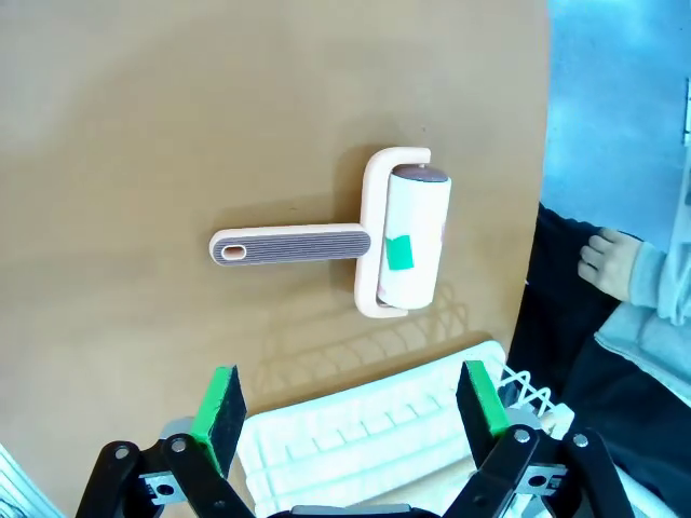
Q1. How far is the spot at pixel (641, 173) away from the table @ (163, 130) in m?
A1. 2.189

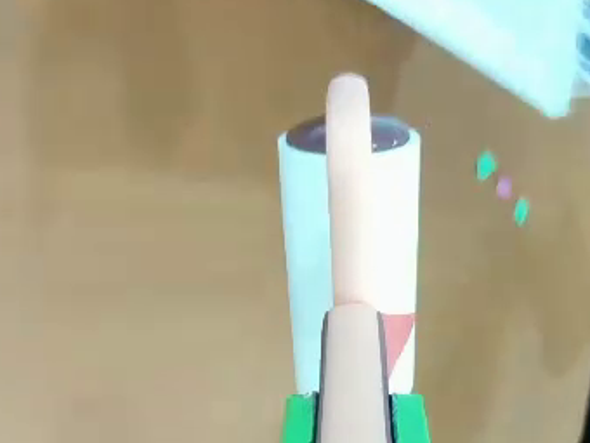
Q2. How far is the scraps @ (502, 186) away from the spot at pixel (75, 65) in m?
A2. 0.483

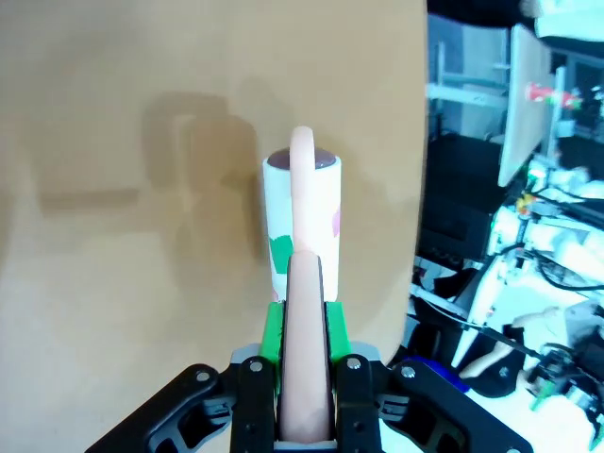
Q3. How far is the spot at pixel (253, 53) away from the white roller @ (302, 212) in m?
A3. 0.113

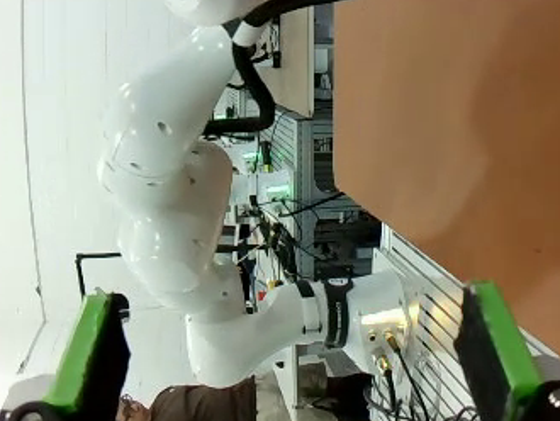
Q4. How far is the spot at pixel (384, 299) away from the spot at pixel (365, 33) in m?
A4. 0.485

